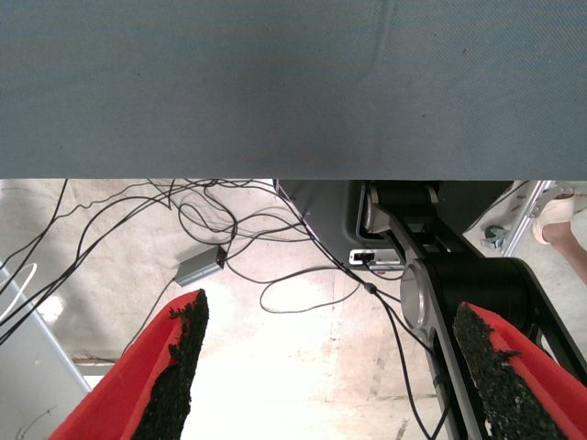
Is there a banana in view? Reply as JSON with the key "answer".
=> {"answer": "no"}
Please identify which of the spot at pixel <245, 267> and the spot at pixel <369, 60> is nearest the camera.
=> spot at pixel <369, 60>
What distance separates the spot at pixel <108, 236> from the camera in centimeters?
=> 139
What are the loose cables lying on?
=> A pale, scuffed floor
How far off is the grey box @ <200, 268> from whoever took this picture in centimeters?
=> 139
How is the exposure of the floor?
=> The floor is brightly lit and looks washed out in places.
